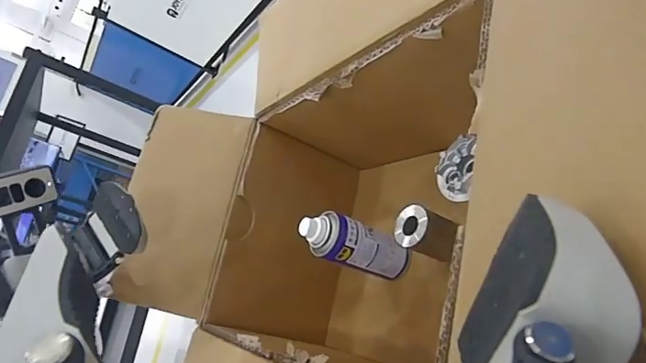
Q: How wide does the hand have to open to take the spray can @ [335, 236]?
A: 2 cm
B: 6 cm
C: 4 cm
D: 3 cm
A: C
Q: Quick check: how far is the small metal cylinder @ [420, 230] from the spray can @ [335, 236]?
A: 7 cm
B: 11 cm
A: A
